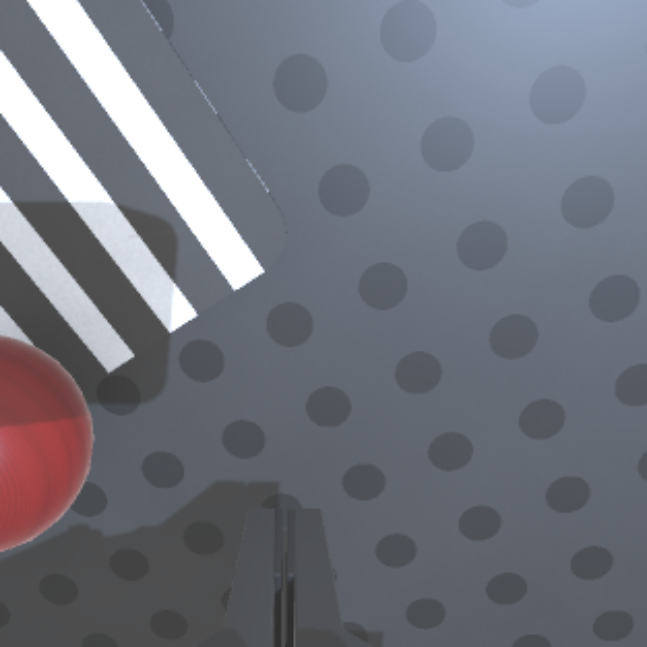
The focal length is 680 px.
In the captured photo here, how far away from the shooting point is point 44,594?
16.7cm

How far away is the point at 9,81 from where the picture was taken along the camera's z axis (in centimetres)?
12.7

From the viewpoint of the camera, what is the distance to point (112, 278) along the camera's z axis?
13.9cm

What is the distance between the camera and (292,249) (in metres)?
0.138

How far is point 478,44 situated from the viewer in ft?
0.414
